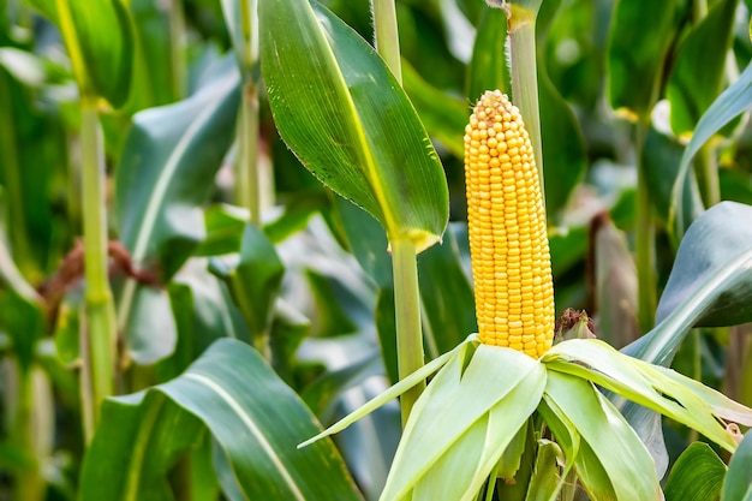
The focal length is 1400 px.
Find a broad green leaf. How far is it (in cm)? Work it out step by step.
Pixel: (169, 197)
Endpoints: (133, 356), (227, 58)
Span in pixels = √((227 - 133)² + (356 - 58)²) = 312 px
Real span ≈ 29.9 cm
Depth = focal length × real span / span in pixels = 1400 × 29.9 / 312 = 134.2 cm
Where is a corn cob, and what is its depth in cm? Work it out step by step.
Pixel: (506, 230)
Endpoints: (491, 93), (520, 350)
Span in pixels = √((520 - 491)² + (350 - 93)²) = 259 px
Real span ≈ 15.9 cm
Depth = focal length × real span / span in pixels = 1400 × 15.9 / 259 = 85.9 cm
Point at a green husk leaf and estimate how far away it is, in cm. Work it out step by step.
Pixel: (649, 387)
Endpoints: (555, 346), (750, 421)
Span in pixels = √((750 - 555)² + (421 - 346)²) = 209 px
Real span ≈ 12.7 cm
Depth = focal length × real span / span in pixels = 1400 × 12.7 / 209 = 85.1 cm
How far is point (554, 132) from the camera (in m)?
1.349
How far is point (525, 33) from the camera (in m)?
0.925
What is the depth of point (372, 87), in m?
0.914
